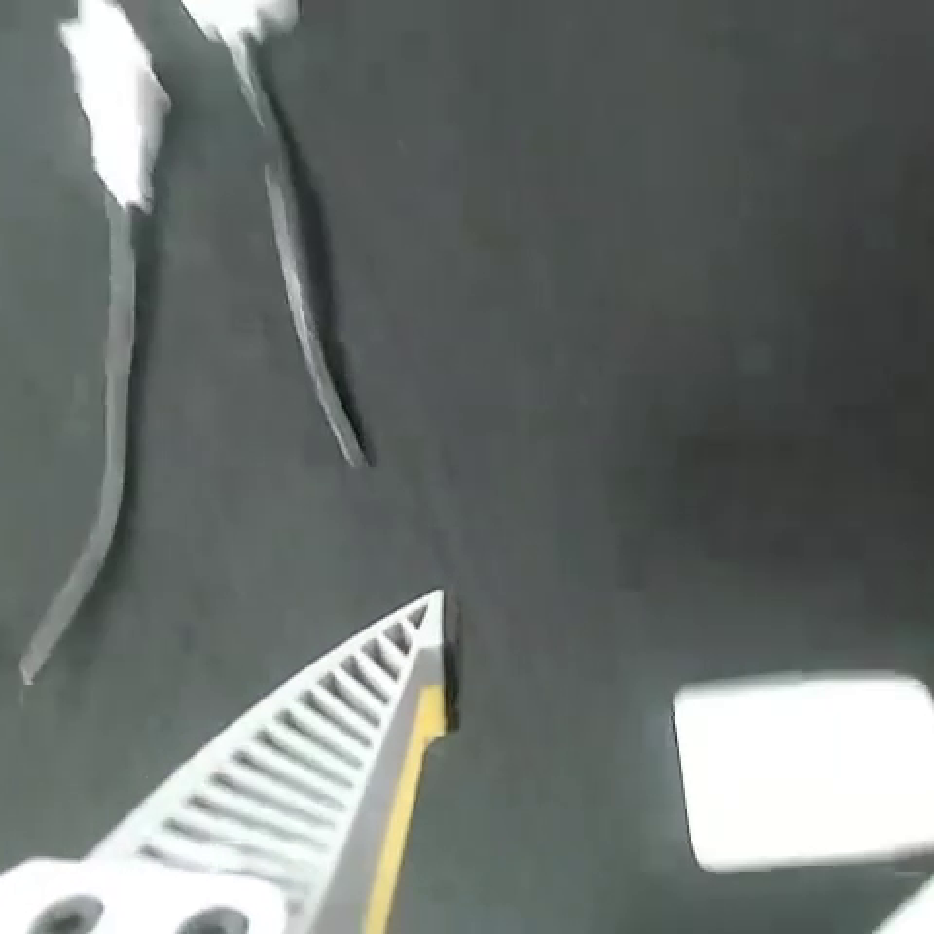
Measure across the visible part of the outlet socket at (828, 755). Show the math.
Real size ≈ 3.8 cm
Edges: (823, 676), (836, 863)
Size in the image = sqrt((836 - 823)^2 + (863 - 676)^2) = 187 px
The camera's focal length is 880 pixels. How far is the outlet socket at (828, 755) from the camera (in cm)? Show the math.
Distance = focal length * real size / size in the image = 880 * 3.8 / 187 = 17.9 cm
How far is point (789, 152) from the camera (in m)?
0.205
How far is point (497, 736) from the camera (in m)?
0.195
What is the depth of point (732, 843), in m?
0.189
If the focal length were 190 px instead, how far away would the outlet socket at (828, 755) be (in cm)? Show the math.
Distance = focal length * real size / size in the image = 190 * 3.8 / 187 = 3.9 cm
